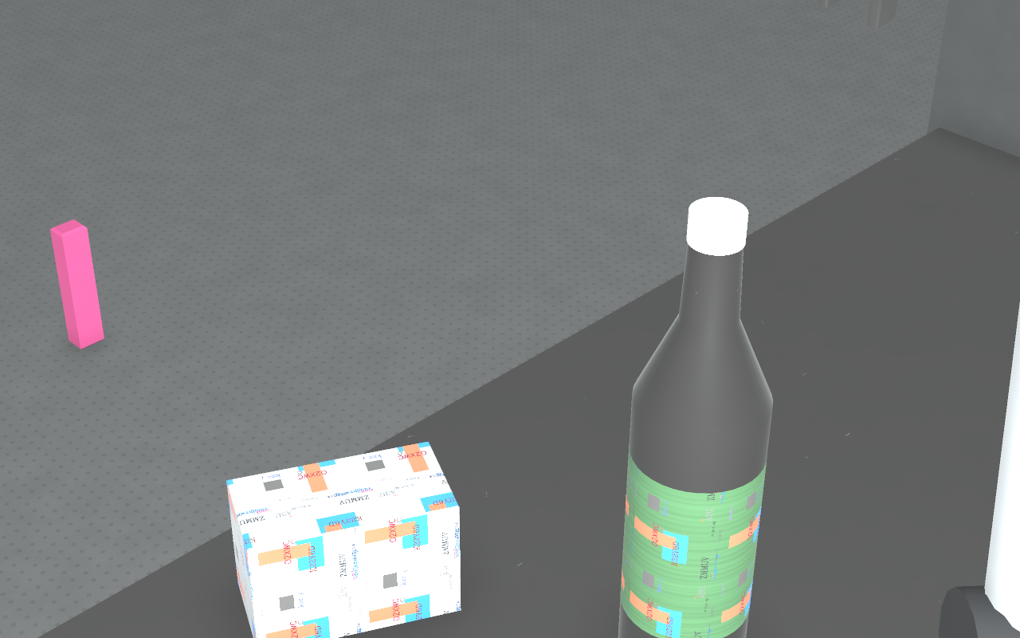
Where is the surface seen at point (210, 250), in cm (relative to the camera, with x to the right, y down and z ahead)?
(-52.0, -11.8, 285.3)

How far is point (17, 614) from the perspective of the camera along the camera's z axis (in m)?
2.093

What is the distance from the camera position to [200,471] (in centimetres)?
233.9

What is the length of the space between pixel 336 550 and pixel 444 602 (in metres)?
0.087

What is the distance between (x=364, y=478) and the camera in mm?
991

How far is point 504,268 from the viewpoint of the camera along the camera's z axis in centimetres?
281.0

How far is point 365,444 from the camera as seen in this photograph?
239.4cm

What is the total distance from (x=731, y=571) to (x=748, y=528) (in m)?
0.028

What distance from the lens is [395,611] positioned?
0.998 m

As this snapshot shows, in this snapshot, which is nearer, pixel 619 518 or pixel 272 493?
pixel 272 493

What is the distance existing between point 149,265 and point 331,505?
192.0 cm

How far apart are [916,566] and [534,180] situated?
207.6 cm

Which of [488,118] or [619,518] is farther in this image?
[488,118]

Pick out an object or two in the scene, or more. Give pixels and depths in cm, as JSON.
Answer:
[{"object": "bottle", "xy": [697, 451], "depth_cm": 86.1}]

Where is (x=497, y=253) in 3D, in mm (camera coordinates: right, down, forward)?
(-21, -114, 2852)

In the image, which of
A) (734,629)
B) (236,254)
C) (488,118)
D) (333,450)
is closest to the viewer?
(734,629)

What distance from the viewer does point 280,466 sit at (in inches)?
92.50

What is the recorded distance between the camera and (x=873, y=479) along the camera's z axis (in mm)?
1126
